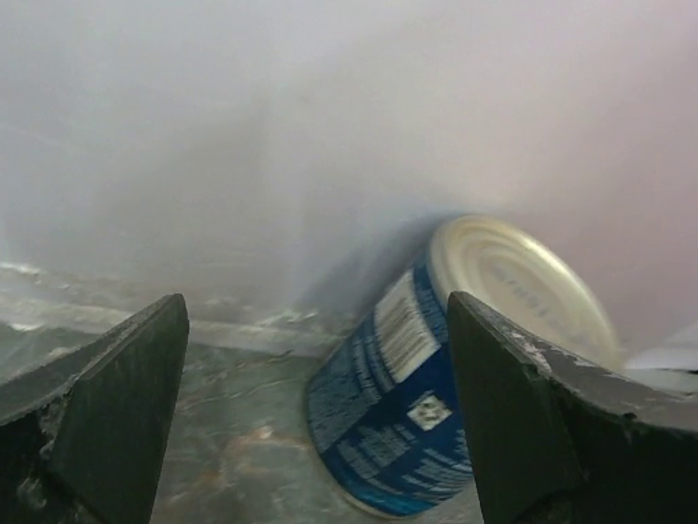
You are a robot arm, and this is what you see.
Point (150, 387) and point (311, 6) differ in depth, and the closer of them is point (150, 387).
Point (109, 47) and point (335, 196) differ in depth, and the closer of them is point (109, 47).
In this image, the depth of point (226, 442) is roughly 0.223 m.
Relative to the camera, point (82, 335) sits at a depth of 0.220 m.
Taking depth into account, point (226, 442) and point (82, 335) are 0.075 m apart.
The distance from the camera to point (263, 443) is 0.231 m.
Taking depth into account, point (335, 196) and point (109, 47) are 0.094 m apart.
